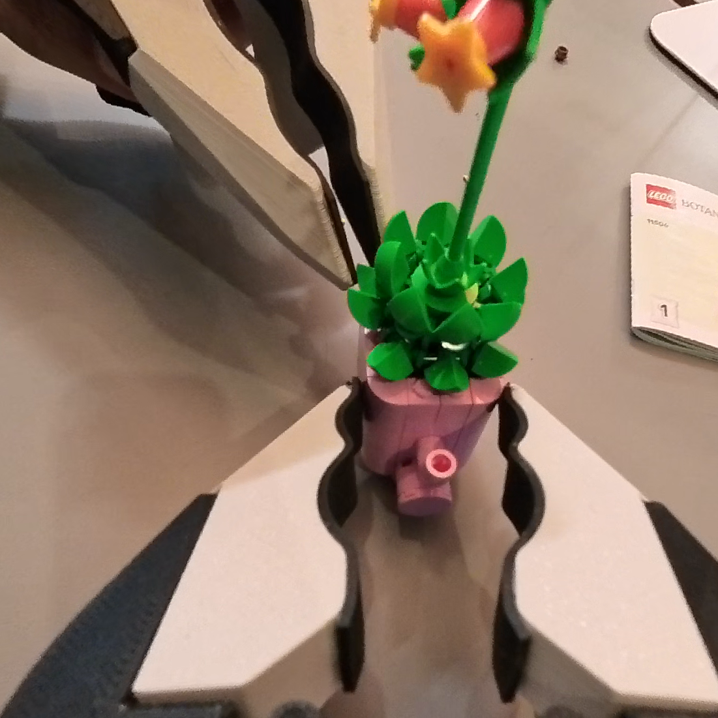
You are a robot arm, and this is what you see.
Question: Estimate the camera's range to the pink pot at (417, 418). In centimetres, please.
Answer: 12.8 cm

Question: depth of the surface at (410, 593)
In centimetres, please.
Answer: 14.9 cm

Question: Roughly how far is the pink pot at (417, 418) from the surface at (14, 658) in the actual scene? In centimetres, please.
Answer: 11.9 cm

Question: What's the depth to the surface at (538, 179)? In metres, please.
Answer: 0.262 m

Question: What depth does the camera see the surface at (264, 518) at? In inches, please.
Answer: 3.5 in

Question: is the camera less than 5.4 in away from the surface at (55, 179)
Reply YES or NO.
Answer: NO

